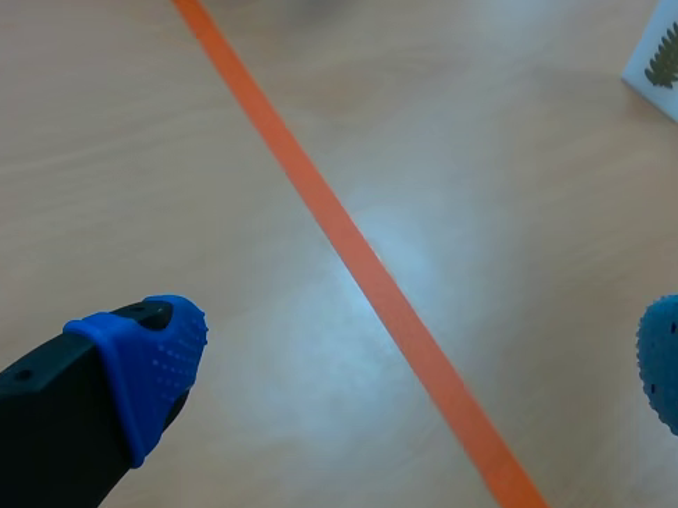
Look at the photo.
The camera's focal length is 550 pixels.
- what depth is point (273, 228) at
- 0.32 metres
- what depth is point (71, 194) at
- 0.34 metres
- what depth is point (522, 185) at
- 0.35 metres
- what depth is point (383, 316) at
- 0.29 metres
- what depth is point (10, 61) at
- 0.40 metres
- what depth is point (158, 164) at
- 0.35 metres
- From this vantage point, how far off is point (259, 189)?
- 0.34 metres
